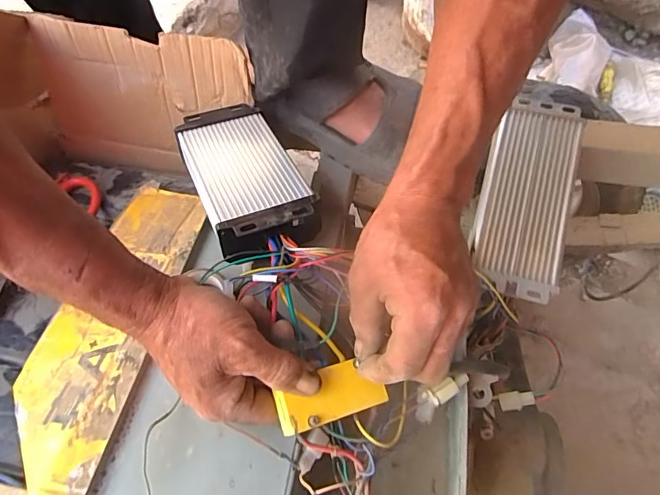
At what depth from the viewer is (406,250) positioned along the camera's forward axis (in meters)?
0.289

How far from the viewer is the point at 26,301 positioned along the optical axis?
439 millimetres

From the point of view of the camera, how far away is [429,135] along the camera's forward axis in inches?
11.56

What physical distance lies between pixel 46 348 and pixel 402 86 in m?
0.416

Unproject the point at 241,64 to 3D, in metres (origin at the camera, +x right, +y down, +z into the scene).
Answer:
(-0.087, -0.180, 0.457)

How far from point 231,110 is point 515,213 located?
29.9 cm

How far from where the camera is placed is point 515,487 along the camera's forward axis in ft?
1.625

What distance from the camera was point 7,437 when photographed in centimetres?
36.9

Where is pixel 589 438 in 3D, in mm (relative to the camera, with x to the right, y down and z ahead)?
(485, 357, 868)

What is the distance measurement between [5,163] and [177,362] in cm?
14.8

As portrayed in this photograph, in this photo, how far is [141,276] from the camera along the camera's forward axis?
0.292 m

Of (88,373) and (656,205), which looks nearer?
(88,373)

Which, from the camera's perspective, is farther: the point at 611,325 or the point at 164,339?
the point at 611,325

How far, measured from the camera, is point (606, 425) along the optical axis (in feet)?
2.866

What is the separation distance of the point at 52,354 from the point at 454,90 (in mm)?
368

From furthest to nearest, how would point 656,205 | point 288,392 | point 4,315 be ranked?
1. point 656,205
2. point 4,315
3. point 288,392

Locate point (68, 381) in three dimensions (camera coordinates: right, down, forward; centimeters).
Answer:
(-20.3, 10.4, 36.1)

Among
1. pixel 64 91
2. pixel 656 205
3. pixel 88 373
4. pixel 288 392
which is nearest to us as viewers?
pixel 288 392

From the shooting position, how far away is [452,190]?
304mm

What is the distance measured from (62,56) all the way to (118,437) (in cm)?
39.7

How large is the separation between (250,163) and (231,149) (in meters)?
0.024

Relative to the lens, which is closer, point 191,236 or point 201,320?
point 201,320

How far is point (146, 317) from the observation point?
28.7cm
